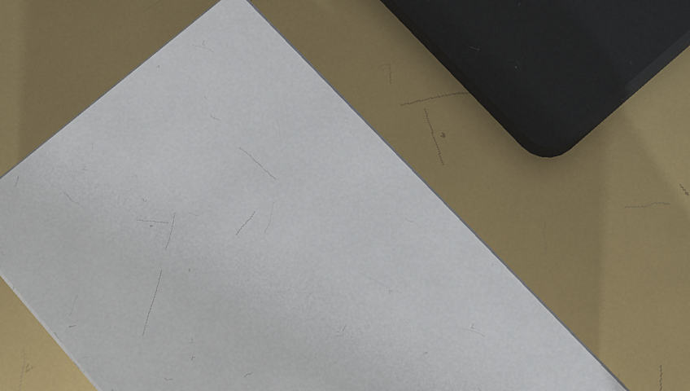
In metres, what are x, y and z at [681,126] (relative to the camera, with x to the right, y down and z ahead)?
(0.093, -0.019, 0.326)

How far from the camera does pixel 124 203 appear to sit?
0.264m

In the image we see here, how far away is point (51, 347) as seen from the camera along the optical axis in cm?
30.9

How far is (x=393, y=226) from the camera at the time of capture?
10.32 inches

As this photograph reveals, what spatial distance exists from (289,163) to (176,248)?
1.24 inches

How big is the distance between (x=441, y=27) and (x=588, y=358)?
0.356 feet

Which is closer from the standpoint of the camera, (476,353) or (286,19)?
(476,353)

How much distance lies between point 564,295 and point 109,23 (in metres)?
0.147

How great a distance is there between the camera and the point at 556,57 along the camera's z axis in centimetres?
31.9

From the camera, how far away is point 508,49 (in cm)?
32.0

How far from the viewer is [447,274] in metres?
0.259

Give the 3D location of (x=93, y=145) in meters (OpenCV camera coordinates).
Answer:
(-0.057, -0.011, 0.268)

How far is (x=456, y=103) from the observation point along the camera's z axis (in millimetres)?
328

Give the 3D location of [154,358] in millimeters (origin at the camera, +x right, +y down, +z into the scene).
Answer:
(-41, 35, 254)

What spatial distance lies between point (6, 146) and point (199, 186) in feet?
0.281

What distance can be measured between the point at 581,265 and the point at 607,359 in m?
0.025

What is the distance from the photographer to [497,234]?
318 millimetres

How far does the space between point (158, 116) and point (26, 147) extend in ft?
0.234

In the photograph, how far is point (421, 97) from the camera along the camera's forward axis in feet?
1.079

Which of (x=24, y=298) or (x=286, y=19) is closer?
(x=24, y=298)

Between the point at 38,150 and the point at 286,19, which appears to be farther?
the point at 286,19
